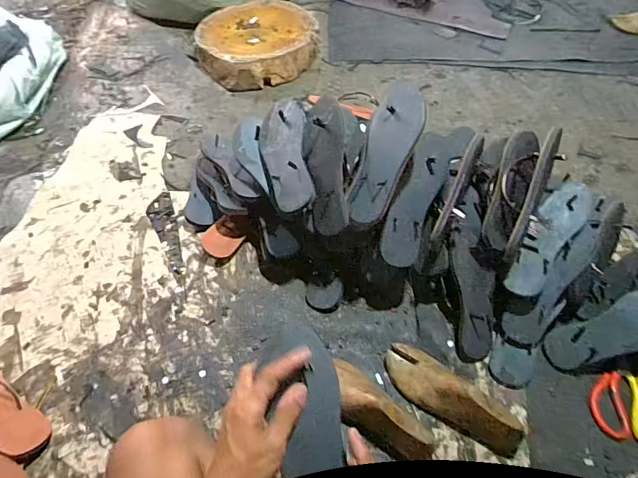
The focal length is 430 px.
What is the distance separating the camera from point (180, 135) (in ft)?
3.70

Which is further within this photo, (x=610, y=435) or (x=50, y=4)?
(x=50, y=4)

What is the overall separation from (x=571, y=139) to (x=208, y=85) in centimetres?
101.3

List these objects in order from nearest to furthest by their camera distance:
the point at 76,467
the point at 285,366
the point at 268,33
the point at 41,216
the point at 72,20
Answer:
the point at 285,366 → the point at 76,467 → the point at 41,216 → the point at 268,33 → the point at 72,20

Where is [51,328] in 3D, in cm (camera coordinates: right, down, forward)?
(-50.8, 16.9, 80.8)

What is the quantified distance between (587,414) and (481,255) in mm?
311

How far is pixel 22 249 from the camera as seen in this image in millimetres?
907

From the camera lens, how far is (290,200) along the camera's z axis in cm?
74.8

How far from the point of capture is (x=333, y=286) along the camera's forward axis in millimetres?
835

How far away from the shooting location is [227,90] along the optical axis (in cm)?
124.1

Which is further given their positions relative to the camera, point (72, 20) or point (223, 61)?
point (72, 20)

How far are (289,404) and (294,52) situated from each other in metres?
1.07

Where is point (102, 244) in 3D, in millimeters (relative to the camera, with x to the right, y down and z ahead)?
(-466, 11, 916)

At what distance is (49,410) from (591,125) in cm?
141.8

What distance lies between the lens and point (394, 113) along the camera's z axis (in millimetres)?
736

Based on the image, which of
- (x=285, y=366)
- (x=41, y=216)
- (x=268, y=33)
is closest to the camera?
(x=285, y=366)

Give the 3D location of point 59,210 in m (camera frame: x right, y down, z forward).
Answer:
(-0.592, -0.065, 0.971)

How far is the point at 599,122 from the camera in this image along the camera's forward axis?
1.17 m

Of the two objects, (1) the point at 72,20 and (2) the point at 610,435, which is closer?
(2) the point at 610,435

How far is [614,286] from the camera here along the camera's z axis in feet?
2.61

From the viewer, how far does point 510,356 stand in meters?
0.76

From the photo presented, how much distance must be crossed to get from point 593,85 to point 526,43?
35.8 centimetres

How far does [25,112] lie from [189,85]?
450 mm
